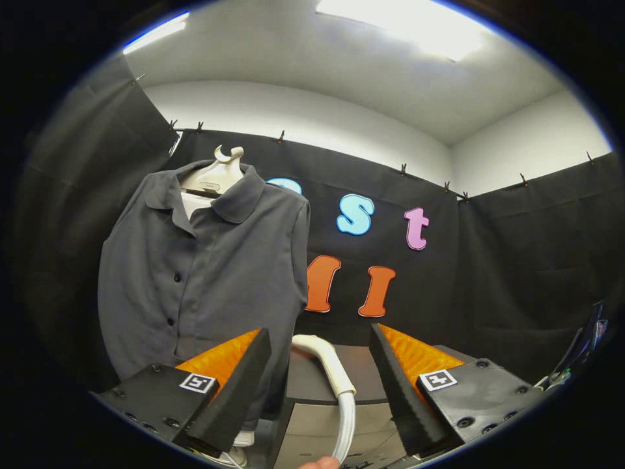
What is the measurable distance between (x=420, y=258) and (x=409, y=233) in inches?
7.50

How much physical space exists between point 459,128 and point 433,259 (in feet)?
7.171

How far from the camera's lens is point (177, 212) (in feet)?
1.148

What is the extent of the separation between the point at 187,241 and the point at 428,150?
273.5 cm

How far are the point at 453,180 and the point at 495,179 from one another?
641mm

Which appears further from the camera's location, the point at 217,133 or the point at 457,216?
the point at 457,216

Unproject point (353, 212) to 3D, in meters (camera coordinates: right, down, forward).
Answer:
(0.223, -0.139, 1.153)

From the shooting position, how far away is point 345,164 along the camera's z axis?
1258 mm

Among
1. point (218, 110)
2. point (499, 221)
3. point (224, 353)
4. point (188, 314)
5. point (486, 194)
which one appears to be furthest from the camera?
point (218, 110)

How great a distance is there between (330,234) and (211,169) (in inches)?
30.03

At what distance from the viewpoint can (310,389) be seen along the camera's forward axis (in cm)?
28.2

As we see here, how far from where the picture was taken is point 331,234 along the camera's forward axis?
1.104 meters

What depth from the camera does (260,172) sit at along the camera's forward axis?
1.133 metres

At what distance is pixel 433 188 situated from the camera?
52.39 inches

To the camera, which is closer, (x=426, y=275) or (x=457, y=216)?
(x=426, y=275)

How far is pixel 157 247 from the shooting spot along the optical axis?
0.333m

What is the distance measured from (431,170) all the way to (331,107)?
1.416 m

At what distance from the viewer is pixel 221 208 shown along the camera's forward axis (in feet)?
1.200

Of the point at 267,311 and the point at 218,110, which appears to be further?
the point at 218,110

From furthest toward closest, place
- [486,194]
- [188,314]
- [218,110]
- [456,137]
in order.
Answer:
[456,137], [218,110], [486,194], [188,314]

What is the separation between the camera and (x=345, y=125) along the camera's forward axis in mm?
1969

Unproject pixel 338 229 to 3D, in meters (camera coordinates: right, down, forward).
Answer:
(0.135, -0.030, 1.116)

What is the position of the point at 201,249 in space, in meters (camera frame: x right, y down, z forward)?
(-0.204, 0.029, 0.354)
